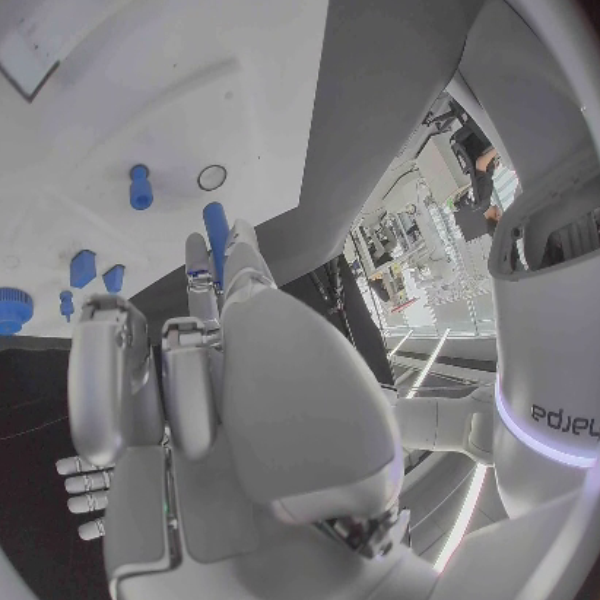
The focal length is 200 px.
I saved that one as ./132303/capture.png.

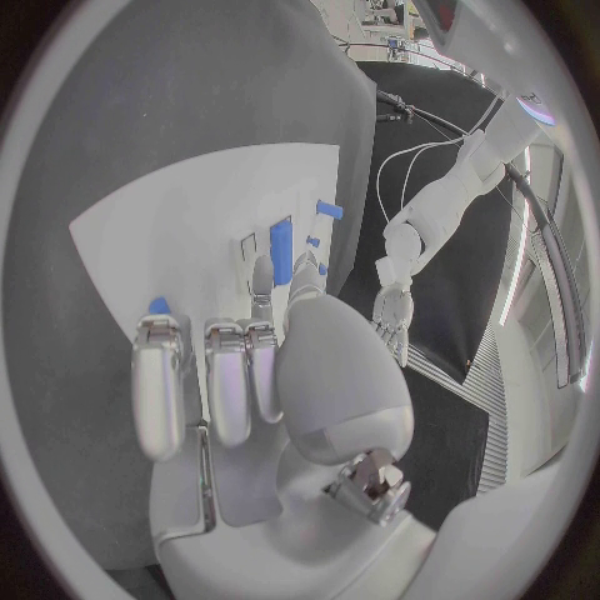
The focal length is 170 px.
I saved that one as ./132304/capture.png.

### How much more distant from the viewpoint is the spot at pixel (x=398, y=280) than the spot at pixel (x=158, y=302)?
Around 22.2 centimetres

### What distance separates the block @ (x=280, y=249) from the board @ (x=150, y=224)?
Around 12.4 centimetres

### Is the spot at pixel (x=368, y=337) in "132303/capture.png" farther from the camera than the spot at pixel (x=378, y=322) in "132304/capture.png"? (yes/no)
Yes

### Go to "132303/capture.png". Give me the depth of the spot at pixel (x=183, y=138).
Around 8.3 centimetres

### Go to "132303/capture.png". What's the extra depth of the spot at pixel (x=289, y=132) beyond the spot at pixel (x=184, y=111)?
Around 5.5 centimetres

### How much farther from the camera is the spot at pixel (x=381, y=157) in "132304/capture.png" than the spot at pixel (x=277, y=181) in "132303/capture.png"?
45.3 centimetres

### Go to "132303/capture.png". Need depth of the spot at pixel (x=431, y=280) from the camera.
Around 297.1 centimetres

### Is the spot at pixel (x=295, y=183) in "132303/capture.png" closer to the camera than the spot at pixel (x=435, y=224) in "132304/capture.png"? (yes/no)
Yes

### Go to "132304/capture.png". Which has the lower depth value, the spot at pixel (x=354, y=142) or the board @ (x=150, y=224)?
The board @ (x=150, y=224)

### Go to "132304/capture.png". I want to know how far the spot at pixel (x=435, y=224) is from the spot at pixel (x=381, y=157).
Around 55.5 centimetres

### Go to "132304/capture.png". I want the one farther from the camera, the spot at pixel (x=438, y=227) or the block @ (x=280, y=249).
The spot at pixel (x=438, y=227)

